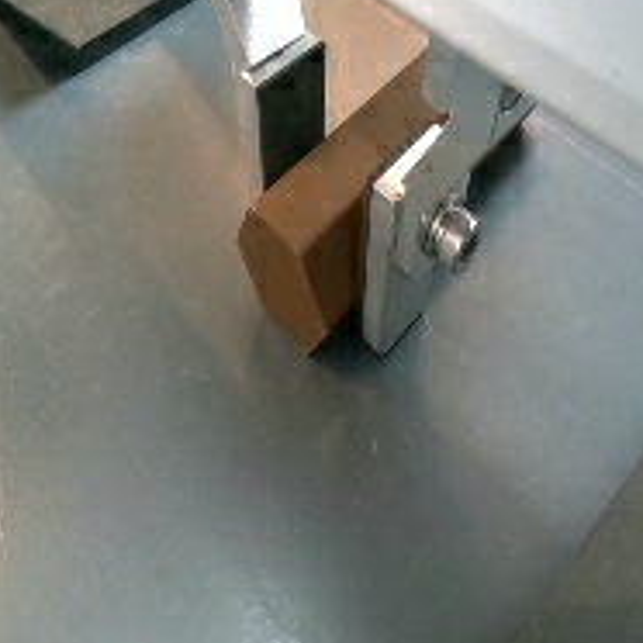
how far is it pixel (627, 222) to pixel (544, 5)
In metres, please. A rough figure will do.
0.11 m
How far off is pixel (617, 378) from whoever took this picture? In metres, please. A rough figure will do.
0.13 m
Is pixel (205, 136) nearer the camera than pixel (81, 430) is? Answer yes or no.
no
how much deeper in the frame is pixel (216, 516) than pixel (544, 5)
In metres, please. A rough figure will do.
0.05 m
I'm wondering how far pixel (81, 430) is from pixel (205, 136). In metres, please. A rough figure will do.
0.09 m
Am I right that pixel (627, 222) is closer to the camera than pixel (413, 502), or not? Answer yes or no.
no
How far off is pixel (413, 502) from pixel (216, 516)? In metres, please. A rough figure will do.
0.05 m
